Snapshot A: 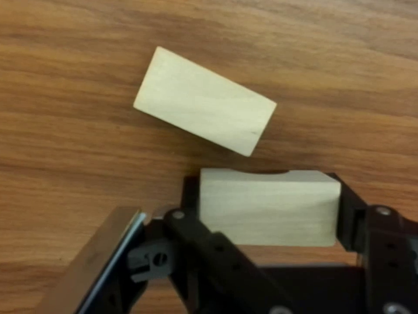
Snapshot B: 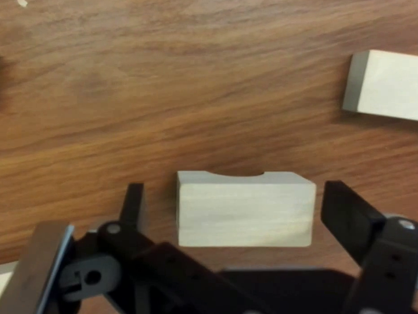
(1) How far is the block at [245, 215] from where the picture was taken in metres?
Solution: 0.156
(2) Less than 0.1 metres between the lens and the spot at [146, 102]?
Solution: no
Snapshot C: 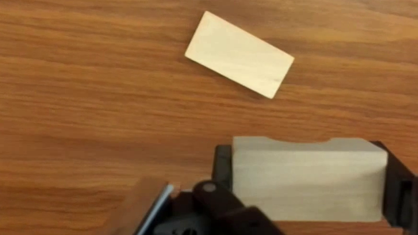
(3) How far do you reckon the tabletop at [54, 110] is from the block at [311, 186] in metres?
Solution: 0.182
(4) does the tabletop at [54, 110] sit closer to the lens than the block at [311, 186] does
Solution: no
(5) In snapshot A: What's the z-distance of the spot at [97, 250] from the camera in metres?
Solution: 0.099
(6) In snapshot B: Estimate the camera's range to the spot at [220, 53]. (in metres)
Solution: 0.173
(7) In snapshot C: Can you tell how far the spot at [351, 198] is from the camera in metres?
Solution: 0.143
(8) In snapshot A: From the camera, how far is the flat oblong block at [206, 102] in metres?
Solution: 0.151
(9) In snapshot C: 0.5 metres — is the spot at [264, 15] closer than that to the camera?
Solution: yes
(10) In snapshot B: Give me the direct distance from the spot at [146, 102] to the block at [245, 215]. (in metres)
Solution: 0.077
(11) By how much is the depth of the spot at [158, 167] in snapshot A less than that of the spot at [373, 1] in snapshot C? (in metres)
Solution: 0.044
